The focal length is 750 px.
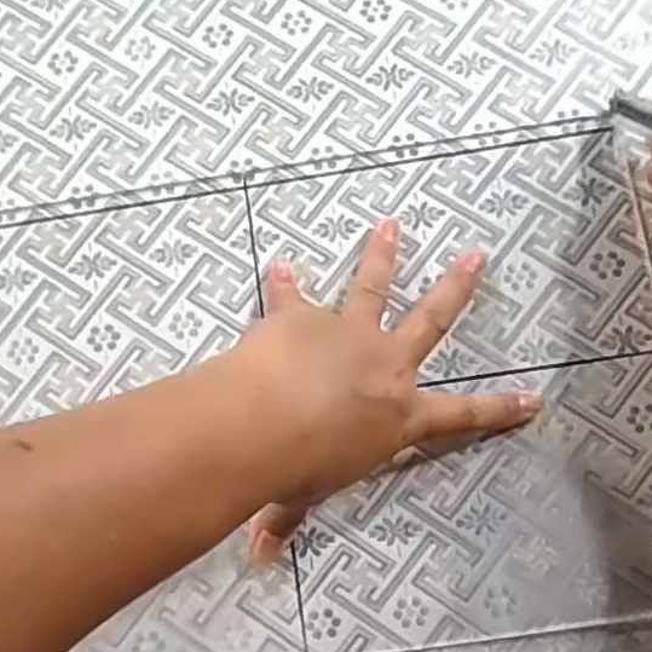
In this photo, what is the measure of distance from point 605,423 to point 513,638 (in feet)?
0.394

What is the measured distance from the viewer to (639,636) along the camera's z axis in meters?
0.366

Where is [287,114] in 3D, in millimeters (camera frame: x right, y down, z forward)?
(-22, -120, 441)

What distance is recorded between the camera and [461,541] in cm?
38.1

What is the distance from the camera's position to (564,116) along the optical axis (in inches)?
16.96

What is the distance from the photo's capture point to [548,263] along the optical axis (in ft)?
1.349

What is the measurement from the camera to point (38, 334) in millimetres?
421

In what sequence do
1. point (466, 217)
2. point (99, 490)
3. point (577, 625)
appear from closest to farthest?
point (99, 490), point (577, 625), point (466, 217)

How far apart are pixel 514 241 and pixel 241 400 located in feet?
0.710

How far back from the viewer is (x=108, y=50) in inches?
17.95

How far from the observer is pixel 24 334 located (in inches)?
16.60

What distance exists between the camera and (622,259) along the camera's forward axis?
0.407 metres

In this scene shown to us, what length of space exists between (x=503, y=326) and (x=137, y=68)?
25.8 cm

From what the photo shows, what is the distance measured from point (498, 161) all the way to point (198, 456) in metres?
0.263

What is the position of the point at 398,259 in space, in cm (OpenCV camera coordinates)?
(4.0, -3.6, 41.6)

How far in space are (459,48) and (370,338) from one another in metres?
0.191

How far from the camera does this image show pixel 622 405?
39.1 centimetres

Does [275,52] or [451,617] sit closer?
[451,617]

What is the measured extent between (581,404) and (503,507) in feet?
0.221

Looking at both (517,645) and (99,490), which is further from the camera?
(517,645)

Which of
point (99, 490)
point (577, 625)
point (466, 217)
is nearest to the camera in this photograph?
point (99, 490)

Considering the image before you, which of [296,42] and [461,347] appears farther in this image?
[296,42]

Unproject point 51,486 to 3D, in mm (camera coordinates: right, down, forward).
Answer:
(-77, 45, 208)
